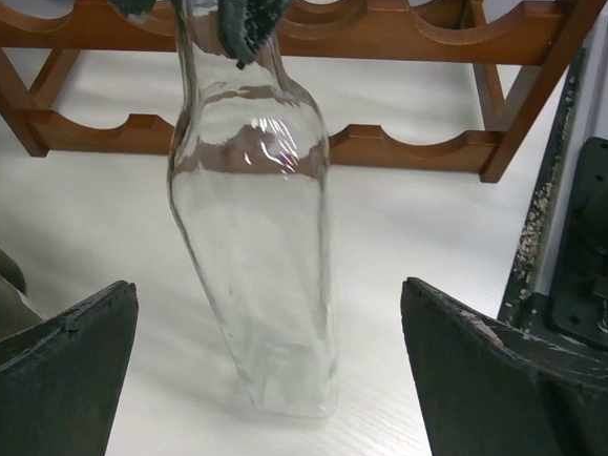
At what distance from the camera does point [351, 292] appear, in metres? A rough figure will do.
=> ~0.35 m
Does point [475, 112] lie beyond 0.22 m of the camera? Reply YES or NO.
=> YES
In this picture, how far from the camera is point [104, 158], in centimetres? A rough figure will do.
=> ~42 cm
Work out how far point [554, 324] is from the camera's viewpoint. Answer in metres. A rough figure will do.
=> ~0.33 m
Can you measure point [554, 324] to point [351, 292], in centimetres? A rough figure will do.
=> ~14 cm
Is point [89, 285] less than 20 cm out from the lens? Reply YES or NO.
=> NO
